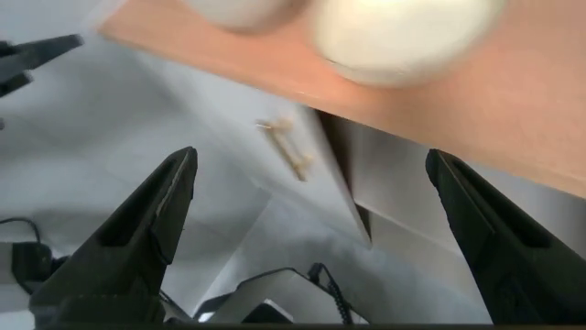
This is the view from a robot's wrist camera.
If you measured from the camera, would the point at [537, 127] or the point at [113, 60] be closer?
the point at [537, 127]
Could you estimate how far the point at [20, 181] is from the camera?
around 59.0 cm
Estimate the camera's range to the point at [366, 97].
around 26.2 cm
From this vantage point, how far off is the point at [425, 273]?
around 85.9 cm
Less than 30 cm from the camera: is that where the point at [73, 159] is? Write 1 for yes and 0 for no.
0
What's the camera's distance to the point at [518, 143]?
around 19.8 cm
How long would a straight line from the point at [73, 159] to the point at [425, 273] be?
around 94.1 cm
